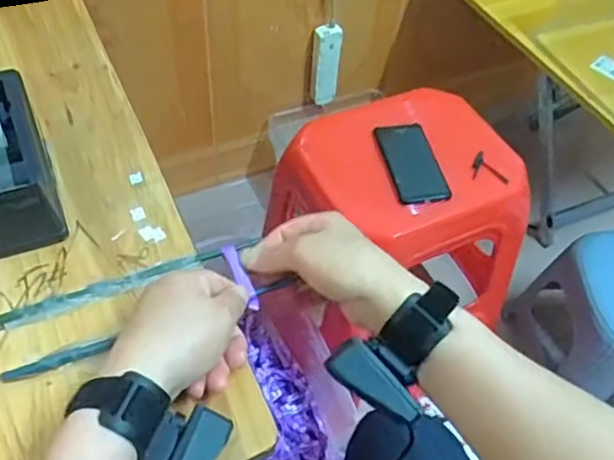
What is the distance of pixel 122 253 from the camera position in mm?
505

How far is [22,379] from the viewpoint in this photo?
0.428 m

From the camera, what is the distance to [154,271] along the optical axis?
492 millimetres

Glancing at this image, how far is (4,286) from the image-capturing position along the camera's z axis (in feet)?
1.568

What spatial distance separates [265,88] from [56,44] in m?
0.747

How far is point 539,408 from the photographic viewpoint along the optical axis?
1.229 feet

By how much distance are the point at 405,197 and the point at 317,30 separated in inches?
22.69

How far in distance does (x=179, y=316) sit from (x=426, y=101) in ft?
2.233

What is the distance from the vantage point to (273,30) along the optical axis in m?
1.286

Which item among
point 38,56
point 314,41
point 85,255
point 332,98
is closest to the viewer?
point 85,255

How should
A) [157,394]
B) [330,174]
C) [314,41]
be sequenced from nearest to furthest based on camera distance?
1. [157,394]
2. [330,174]
3. [314,41]

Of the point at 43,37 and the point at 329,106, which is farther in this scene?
the point at 329,106

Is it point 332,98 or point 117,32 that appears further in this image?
point 332,98

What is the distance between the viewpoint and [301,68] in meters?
1.376

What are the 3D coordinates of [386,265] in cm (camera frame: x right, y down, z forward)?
(5.7, 2.5, 44.3)

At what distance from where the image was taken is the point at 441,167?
0.939 meters

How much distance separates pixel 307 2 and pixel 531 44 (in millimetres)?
447

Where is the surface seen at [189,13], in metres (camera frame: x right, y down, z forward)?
(-0.221, -0.407, 1.171)

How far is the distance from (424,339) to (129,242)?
0.826 feet

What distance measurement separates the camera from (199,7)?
3.830 feet

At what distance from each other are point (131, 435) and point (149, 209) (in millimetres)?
235

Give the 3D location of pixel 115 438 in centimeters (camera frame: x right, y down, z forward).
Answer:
(-10.3, 11.3, 33.8)

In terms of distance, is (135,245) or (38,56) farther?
(38,56)
